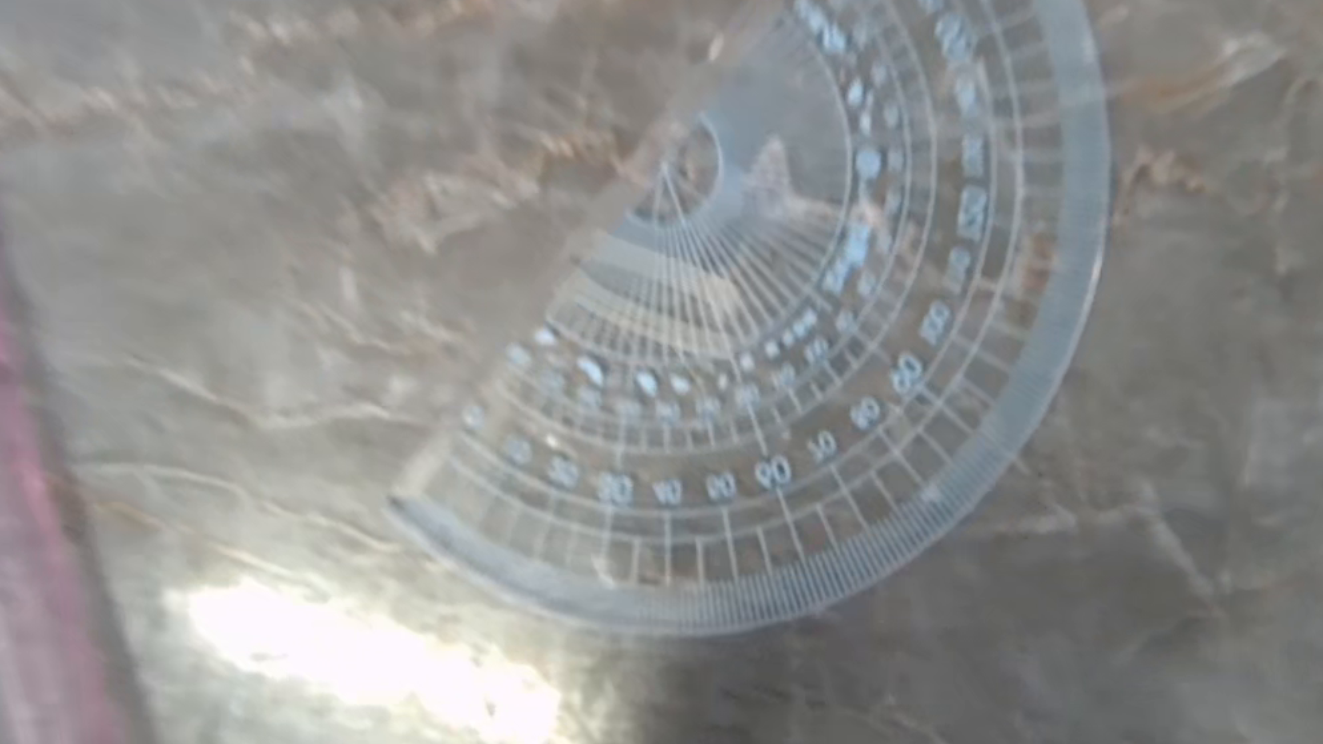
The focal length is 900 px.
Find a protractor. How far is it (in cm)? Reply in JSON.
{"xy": [788, 366], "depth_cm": 10.9}
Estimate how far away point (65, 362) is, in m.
0.114
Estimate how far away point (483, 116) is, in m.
0.112
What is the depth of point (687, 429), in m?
0.109
